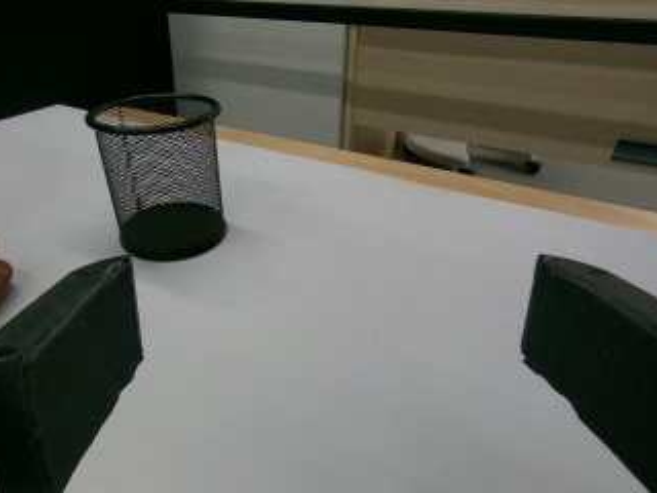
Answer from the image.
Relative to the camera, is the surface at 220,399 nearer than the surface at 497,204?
Yes.
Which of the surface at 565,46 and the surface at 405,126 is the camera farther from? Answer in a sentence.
The surface at 405,126 is the farther one.
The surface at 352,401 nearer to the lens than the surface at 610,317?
No.
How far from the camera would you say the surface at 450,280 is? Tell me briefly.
Looks like 311 millimeters.
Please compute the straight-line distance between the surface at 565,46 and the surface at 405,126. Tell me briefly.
Roughly 480 millimeters in a straight line.
